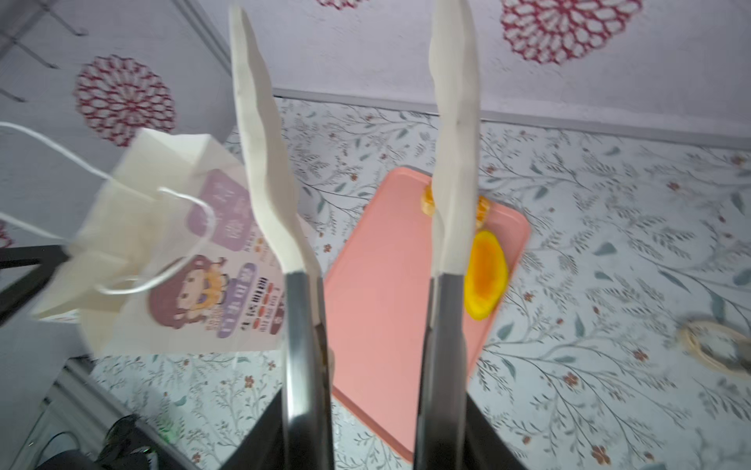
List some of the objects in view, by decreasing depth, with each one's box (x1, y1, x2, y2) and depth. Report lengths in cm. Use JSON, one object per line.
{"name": "pink tray", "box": [325, 168, 530, 462], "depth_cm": 45.0}
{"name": "yellow oval object", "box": [464, 230, 508, 320], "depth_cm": 37.9}

